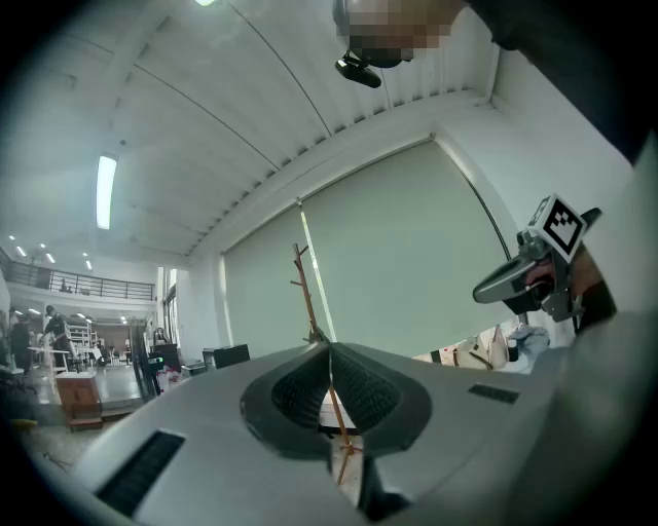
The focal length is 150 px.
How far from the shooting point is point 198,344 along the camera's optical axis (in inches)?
92.13

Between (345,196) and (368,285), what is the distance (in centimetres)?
100.1

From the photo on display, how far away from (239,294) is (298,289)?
1.207 m

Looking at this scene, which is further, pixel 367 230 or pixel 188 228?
pixel 188 228

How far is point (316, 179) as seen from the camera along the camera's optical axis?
67.58 inches

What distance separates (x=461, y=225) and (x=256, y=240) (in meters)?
2.536

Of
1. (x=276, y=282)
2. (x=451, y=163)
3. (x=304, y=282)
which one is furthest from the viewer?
(x=276, y=282)

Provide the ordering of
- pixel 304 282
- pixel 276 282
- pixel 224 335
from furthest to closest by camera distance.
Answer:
pixel 224 335 → pixel 276 282 → pixel 304 282

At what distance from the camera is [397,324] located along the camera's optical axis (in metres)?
1.255

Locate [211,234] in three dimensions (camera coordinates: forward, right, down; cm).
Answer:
(240.4, -216.7, -52.8)

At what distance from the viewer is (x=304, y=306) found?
1.677 meters

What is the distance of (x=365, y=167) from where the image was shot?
1.598 meters

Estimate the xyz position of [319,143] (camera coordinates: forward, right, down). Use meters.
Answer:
(1.549, -0.125, -1.417)

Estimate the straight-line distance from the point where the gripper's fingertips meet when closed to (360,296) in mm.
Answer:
1377

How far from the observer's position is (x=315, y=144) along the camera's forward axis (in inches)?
61.23

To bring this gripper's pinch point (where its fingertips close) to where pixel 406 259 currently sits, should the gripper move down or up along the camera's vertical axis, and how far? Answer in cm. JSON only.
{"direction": "up", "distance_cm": 9.0}

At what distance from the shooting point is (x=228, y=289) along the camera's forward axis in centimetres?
239.7

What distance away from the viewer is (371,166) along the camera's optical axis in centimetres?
156.6

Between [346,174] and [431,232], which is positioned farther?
[346,174]

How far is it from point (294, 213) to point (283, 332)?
4.987 feet

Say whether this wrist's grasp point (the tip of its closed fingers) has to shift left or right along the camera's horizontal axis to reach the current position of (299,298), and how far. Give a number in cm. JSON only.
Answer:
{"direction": "left", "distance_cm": 35.1}

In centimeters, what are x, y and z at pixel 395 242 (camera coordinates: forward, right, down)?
(136.2, 60.5, -19.1)

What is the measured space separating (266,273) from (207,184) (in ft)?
4.774

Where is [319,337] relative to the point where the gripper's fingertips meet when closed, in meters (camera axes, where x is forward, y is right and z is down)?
(0.802, -0.074, 0.410)

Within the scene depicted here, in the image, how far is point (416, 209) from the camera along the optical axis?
1312 mm

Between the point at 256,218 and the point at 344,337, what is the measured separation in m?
1.976
